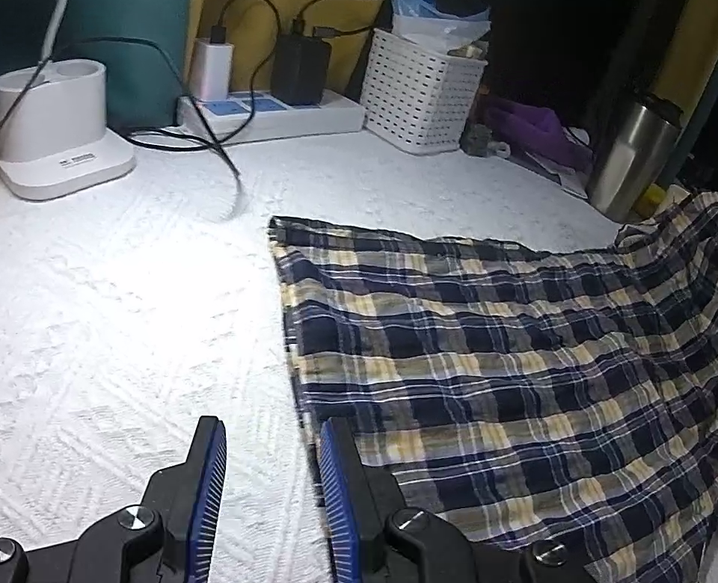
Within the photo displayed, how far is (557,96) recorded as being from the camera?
70.2cm

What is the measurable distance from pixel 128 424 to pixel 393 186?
29.9 centimetres

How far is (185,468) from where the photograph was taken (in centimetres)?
8.8

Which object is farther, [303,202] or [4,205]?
[303,202]

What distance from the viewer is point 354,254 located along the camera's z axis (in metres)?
0.274

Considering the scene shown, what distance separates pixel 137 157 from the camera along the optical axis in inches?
12.71

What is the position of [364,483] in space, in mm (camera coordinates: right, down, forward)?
(2, 40, 91)

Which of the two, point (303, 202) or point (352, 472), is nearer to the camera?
point (352, 472)

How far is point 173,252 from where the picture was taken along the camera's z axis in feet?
0.816

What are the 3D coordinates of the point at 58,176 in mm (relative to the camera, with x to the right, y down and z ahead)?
(-200, -83, 255)

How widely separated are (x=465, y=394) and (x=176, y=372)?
0.139 metres

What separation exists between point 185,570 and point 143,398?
0.128 meters

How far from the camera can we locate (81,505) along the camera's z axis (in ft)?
0.424

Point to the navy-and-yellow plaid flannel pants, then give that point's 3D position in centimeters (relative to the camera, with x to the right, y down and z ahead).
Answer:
(523, 366), at (9.4, 4.1, 24.4)

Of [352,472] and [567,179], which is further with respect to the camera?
[567,179]

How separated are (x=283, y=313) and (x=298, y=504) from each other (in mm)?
102

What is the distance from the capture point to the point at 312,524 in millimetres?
158

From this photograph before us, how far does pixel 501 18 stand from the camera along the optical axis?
0.568m
